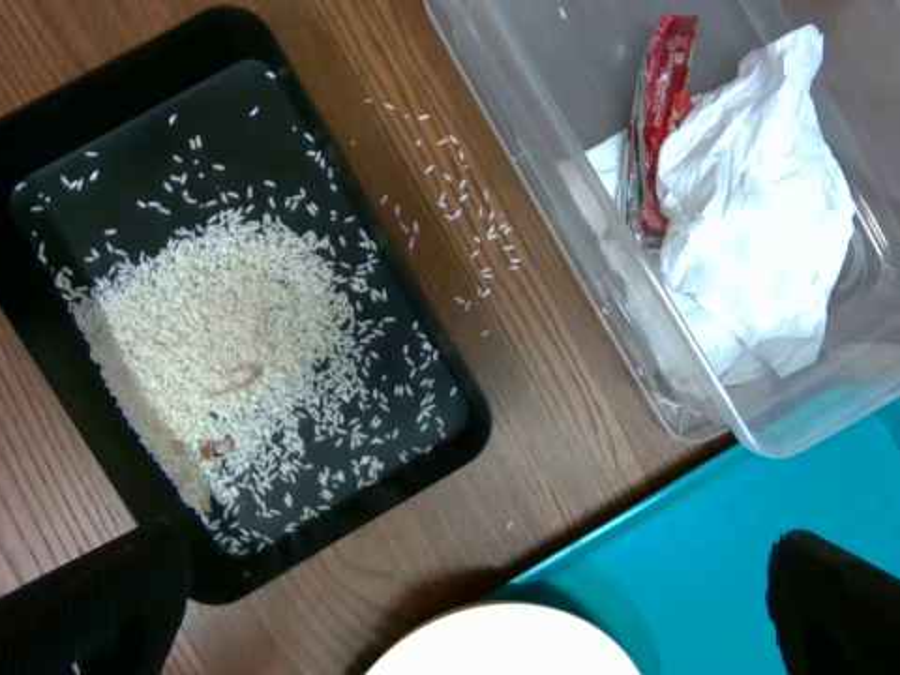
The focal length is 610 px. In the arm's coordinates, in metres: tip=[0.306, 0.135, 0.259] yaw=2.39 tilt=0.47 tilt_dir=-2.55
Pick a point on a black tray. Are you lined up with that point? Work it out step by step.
Black tray: at (98, 115)
Spot straight below the gripper: (430, 399)
Error right in the image ≈ -0.184 m
Error up in the image ≈ 0.157 m
Image right, in the arm's axes = (cos(yaw), sin(yaw)) = (cos(2.39), sin(2.39)) = (-0.731, 0.683)
Image up, in the arm's axes = (-sin(yaw), cos(yaw)) = (-0.683, -0.731)
Move = error right · image right + error up · image up = -0.184 · (-0.731, 0.683) + 0.157 · (-0.683, -0.731) = (0.027, -0.240) m
Target = tip + move = (0.306, 0.135) + (0.027, -0.240) = (0.333, -0.105) m
Length of the move = √(0.027² + (-0.240)²) = 0.242 m
Lined up (within 0.02 m)? 0.242 ≥ 0.02, so no
